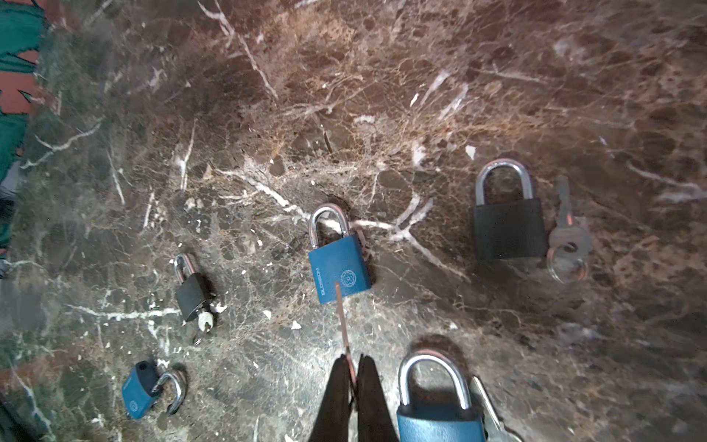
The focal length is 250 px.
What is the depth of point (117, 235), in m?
0.300
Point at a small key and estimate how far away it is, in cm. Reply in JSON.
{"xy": [570, 238], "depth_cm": 12.1}
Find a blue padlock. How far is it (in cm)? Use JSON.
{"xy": [337, 263], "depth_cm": 16.1}
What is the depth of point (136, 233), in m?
0.283
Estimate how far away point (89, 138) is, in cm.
34.8
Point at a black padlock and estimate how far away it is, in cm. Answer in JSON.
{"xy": [509, 224], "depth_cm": 12.6}
